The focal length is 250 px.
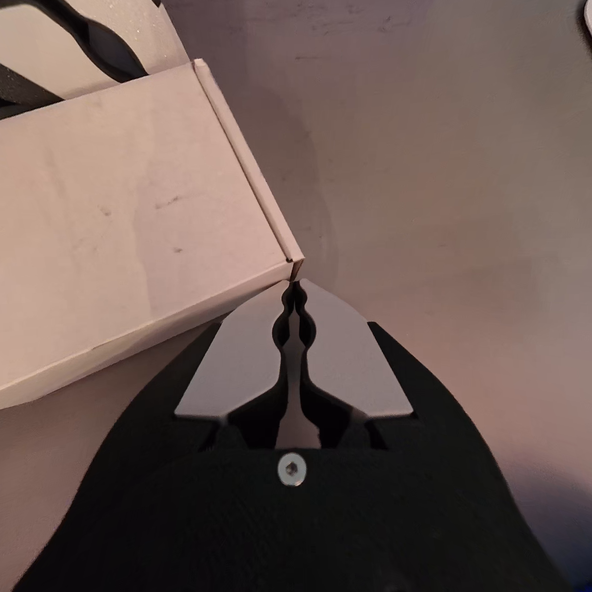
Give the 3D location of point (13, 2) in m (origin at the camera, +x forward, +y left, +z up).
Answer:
(0.091, 0.104, 0.108)

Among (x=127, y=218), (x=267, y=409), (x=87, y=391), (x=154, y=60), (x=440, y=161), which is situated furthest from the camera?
(x=440, y=161)

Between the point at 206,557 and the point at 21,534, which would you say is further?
the point at 21,534

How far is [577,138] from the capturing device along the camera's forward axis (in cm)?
17.9

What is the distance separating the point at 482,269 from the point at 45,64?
0.816ft

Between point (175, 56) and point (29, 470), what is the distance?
0.23 meters

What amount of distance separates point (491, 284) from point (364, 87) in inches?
6.38

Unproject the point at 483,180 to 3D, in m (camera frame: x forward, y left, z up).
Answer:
(0.172, -0.129, 0.080)

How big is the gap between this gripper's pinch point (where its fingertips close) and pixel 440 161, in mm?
136

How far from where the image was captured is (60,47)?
0.10m

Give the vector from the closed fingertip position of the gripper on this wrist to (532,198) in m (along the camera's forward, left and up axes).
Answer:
(0.026, -0.164, 0.061)

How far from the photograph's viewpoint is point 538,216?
17.0 cm

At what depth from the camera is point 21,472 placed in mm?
133

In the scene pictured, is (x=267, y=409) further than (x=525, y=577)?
Yes

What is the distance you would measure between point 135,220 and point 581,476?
0.907ft

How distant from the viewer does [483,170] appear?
0.567 ft

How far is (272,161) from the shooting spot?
0.544 ft

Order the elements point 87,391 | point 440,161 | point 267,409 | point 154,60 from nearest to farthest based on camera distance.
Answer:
point 267,409
point 154,60
point 87,391
point 440,161

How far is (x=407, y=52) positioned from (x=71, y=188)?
0.23 meters

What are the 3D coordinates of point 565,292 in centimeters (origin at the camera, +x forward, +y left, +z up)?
(16.4, -17.8, 0.2)

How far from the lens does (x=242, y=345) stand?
86 mm

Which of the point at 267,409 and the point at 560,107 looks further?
the point at 560,107

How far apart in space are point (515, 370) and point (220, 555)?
0.19 m

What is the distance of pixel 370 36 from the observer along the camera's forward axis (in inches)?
7.17

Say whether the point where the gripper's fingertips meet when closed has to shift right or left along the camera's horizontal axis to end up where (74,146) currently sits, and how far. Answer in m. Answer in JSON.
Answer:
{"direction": "left", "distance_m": 0.090}

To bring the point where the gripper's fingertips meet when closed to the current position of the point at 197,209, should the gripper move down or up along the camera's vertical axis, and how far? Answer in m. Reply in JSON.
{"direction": "up", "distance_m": 0.029}

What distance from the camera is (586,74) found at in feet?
0.61
